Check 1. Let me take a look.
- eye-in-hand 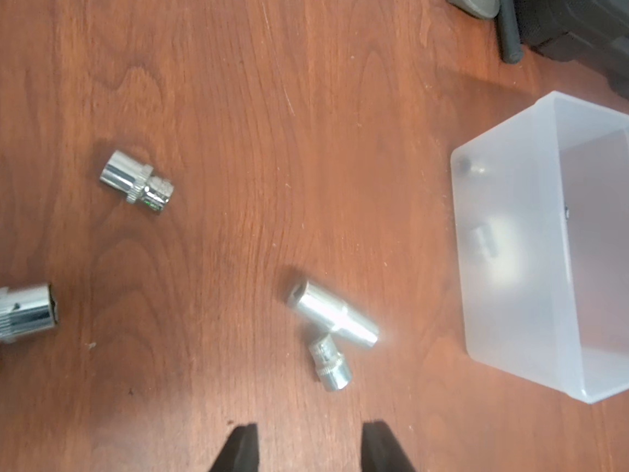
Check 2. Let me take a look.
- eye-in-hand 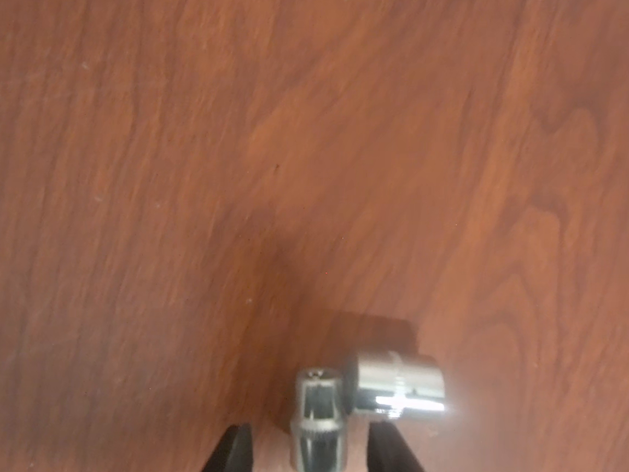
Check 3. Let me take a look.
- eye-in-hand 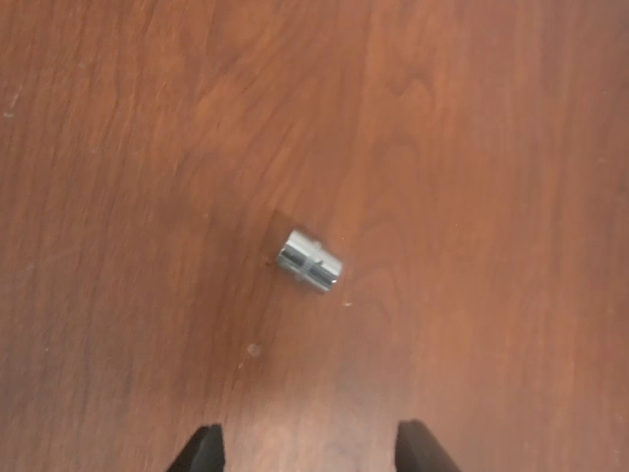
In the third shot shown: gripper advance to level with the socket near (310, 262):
6.1 centimeters
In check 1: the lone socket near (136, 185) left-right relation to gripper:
left
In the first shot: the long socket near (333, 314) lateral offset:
right by 0.9 centimeters
